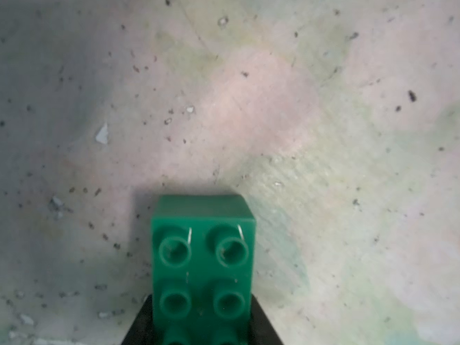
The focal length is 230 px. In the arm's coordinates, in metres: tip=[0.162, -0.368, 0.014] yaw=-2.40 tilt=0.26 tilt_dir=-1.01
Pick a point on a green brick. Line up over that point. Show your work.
Green brick: at (185, 297)
Spot straight below the gripper: (200, 296)
Gap right in the picture ≈ -0.005 m
Gap up in the picture ≈ 0.017 m
Picture right, in the arm's axes = (cos(yaw), sin(yaw)) = (cos(-2.40), sin(-2.40)) = (-0.737, -0.675)
Picture up, in the arm's axes = (-sin(yaw), cos(yaw)) = (0.675, -0.737)
Move = gap right * picture right + gap up * picture up = -0.005 * (-0.737, -0.675) + 0.017 * (0.675, -0.737) = (0.015, -0.009) m
Target = tip + move = (0.162, -0.368) + (0.015, -0.009) = (0.177, -0.377) m
Distance to move = sqrt(0.015^2 + (-0.009)^2) = 0.017 m
Lined up before the move (within 0.02 m)? 0.017 < 0.02, so yes
